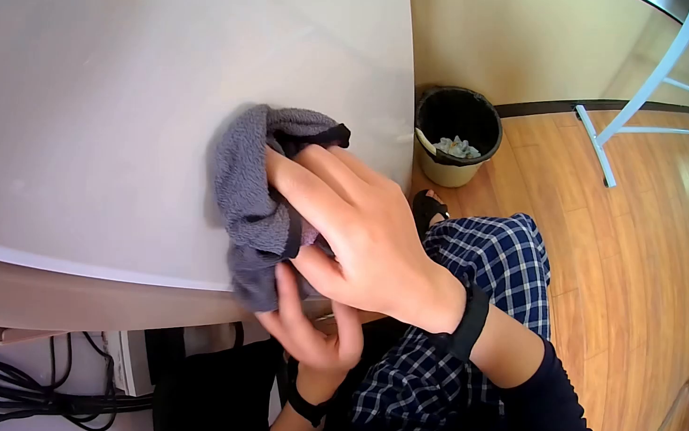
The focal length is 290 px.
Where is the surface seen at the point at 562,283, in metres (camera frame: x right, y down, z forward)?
(0.837, 0.236, 0.858)

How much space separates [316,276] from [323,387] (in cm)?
16.4

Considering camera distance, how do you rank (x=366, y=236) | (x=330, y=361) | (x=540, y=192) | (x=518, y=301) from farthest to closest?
(x=540, y=192) > (x=518, y=301) > (x=330, y=361) > (x=366, y=236)

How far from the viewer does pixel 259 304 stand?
17.2cm

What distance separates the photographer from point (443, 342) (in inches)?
7.48

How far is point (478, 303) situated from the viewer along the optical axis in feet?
0.624

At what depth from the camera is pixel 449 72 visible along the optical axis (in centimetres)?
78.4

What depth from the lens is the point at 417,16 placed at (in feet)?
1.967

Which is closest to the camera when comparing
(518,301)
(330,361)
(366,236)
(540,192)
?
(366,236)

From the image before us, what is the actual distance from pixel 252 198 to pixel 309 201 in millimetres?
27

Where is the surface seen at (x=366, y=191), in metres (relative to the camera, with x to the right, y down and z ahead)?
(0.011, -0.012, 0.151)

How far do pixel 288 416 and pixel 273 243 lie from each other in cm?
28.1

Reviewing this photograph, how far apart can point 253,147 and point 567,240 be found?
4.028 ft

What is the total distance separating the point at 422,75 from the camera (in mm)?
787

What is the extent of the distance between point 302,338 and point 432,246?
55.5 centimetres

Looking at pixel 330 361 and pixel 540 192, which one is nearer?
pixel 330 361

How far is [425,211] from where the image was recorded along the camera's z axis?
877 mm

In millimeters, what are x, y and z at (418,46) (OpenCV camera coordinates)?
(212, -466, 689)

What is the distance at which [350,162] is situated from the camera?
0.163 metres

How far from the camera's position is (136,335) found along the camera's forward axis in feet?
1.074

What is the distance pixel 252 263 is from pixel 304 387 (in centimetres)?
17.9
